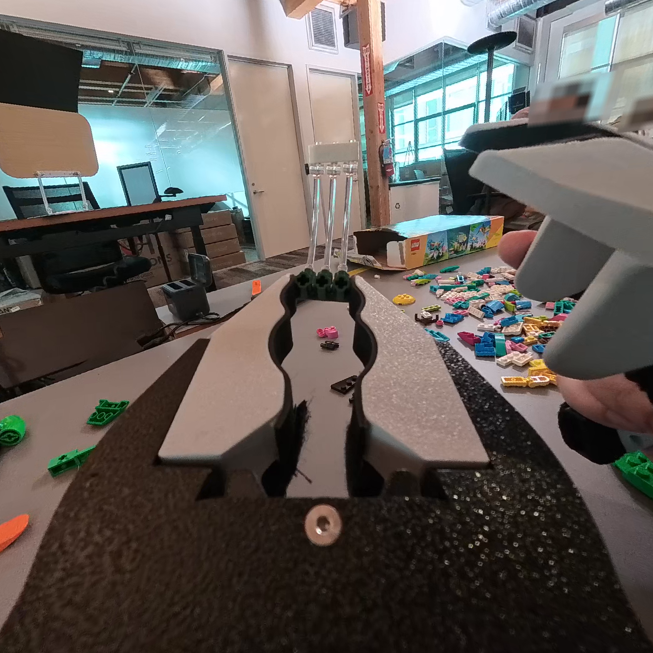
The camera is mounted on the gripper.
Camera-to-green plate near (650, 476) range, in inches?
6.5 inches.
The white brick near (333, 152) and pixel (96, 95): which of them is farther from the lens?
Pixel (96, 95).
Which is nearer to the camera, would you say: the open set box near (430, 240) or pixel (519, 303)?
Pixel (519, 303).
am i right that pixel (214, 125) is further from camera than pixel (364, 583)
Yes.
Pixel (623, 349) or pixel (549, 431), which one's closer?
Pixel (623, 349).
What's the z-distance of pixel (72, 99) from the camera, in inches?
44.7 inches.
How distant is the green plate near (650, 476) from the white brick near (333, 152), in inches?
8.9 inches.
